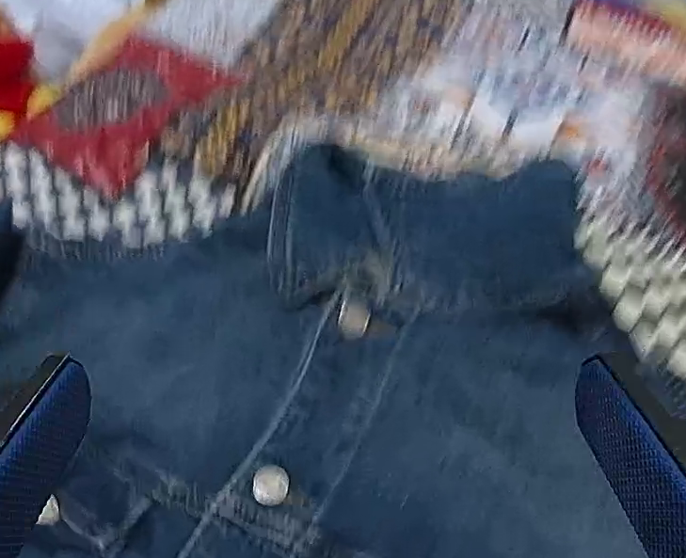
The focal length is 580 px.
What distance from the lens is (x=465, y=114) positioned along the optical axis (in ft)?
1.323

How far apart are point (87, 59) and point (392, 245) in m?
0.426

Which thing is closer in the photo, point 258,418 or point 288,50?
point 258,418

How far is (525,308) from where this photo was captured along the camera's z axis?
0.988 feet

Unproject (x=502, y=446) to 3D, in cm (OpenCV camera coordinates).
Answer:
(7.8, 8.5, 27.3)

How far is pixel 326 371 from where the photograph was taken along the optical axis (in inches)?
11.78

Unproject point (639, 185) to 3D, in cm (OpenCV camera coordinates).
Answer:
(21.7, -6.1, 37.9)

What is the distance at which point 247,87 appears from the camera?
19.28 inches

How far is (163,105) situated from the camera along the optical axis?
48.3cm

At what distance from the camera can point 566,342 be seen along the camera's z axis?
300 millimetres

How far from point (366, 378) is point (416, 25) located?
15.51 inches

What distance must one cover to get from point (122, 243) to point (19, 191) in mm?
101

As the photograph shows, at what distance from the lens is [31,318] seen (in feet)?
1.181

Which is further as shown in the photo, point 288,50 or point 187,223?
point 288,50

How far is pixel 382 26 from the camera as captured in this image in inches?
21.22

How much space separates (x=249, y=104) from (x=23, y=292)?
0.773 feet

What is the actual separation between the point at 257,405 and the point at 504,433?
125mm

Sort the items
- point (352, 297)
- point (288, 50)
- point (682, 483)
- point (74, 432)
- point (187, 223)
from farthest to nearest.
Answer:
point (288, 50), point (187, 223), point (352, 297), point (74, 432), point (682, 483)

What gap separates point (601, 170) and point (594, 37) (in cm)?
27.4

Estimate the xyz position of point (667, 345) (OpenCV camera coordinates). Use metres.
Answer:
(0.194, 0.047, 0.308)

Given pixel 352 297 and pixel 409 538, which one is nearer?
pixel 409 538

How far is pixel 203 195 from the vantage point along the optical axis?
1.372 feet

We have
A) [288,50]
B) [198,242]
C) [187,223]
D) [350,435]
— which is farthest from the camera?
[288,50]
